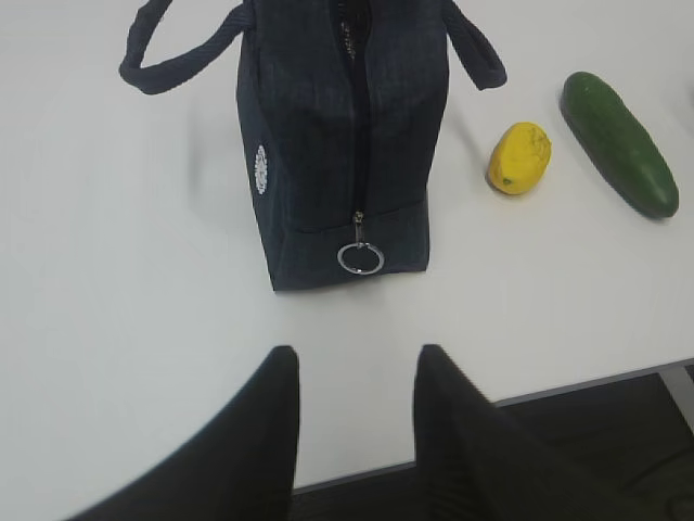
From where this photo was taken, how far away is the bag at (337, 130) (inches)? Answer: About 12.1 in
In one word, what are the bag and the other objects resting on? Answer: Table
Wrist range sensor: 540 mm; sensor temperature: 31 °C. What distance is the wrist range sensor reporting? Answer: The wrist range sensor is reporting 540 mm.
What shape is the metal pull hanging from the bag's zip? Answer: The zip pull is a round ring.
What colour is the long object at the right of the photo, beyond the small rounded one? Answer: The long object is dark green.
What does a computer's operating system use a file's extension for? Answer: Identifying the file's type
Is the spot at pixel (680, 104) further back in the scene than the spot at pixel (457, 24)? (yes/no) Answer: Yes
